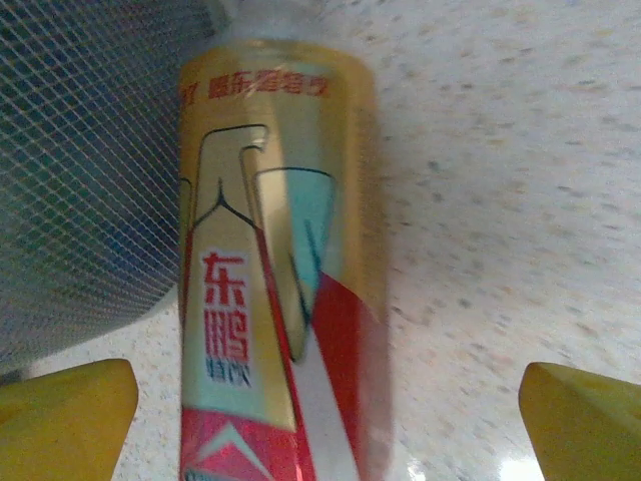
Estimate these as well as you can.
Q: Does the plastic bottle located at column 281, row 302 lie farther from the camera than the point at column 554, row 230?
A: No.
